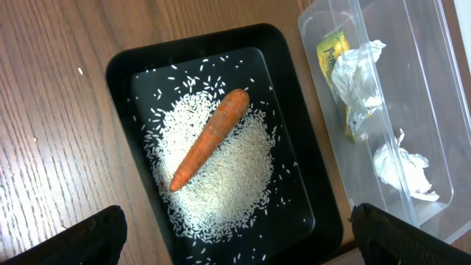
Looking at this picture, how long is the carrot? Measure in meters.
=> Roughly 0.129 metres.
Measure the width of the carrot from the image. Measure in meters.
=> Roughly 0.022 metres.
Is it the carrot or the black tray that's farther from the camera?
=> The black tray.
